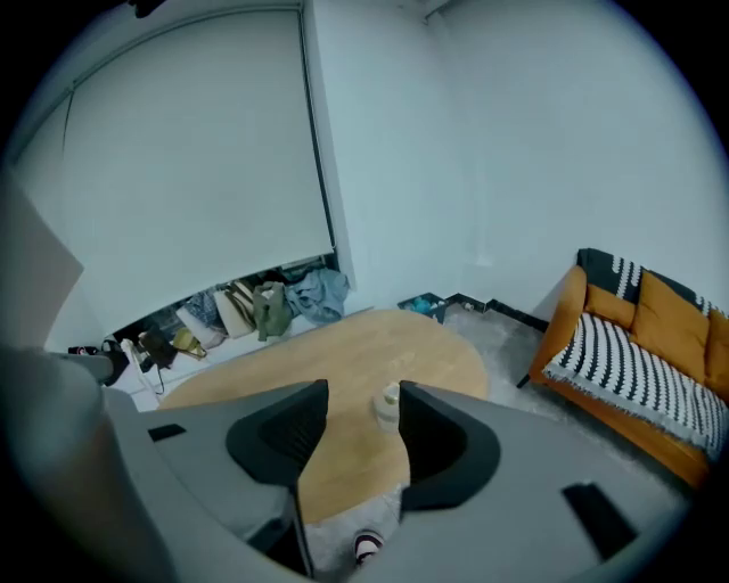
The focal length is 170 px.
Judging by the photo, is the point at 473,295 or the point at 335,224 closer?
the point at 335,224

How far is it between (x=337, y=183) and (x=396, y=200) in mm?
331

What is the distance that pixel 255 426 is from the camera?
4.7 centimetres

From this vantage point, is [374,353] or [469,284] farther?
[469,284]

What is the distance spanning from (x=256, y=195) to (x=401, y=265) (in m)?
0.889

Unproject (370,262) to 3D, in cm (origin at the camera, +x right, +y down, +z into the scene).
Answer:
(2.8, -17.2, 91.3)

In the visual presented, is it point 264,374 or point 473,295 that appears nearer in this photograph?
point 264,374

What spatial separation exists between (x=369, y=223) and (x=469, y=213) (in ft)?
2.922

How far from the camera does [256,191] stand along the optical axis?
719 millimetres

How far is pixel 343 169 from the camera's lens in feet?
2.269

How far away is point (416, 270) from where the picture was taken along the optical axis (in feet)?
3.547

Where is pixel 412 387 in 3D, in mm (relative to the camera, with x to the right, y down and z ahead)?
(26, 52, 87)

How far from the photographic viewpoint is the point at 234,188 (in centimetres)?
65.9

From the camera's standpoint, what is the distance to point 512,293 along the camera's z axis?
1.074 meters

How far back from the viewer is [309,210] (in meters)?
0.874

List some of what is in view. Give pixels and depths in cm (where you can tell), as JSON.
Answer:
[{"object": "table", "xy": [343, 343], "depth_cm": 51.3}, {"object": "container", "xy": [390, 402]}]

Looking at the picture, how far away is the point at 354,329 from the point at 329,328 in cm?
9.3

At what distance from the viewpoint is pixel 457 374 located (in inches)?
13.79
